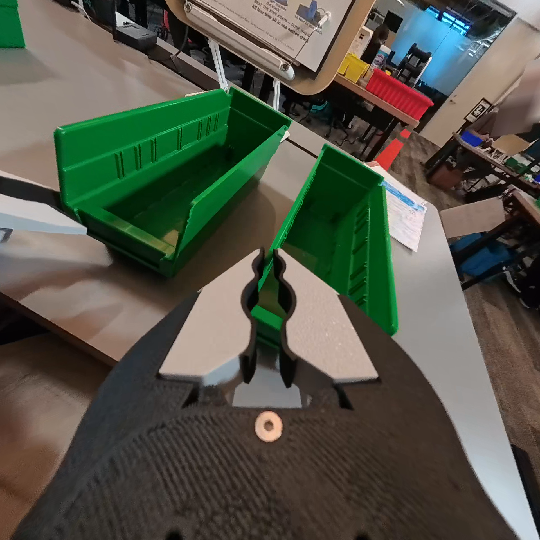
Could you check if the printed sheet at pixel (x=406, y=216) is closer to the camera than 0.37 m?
No

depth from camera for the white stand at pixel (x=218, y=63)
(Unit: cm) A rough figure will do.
48 cm

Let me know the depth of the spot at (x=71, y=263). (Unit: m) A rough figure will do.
0.20 m

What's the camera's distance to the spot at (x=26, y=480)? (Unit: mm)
174 mm

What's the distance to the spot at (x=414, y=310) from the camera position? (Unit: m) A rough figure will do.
0.34 m

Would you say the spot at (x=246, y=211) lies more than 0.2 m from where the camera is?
Yes

